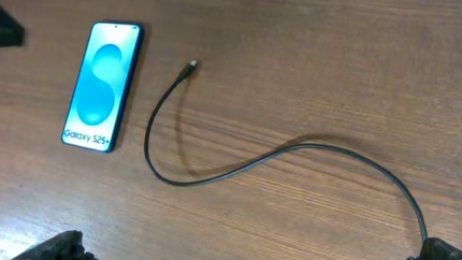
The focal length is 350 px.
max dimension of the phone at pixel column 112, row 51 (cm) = 16.0
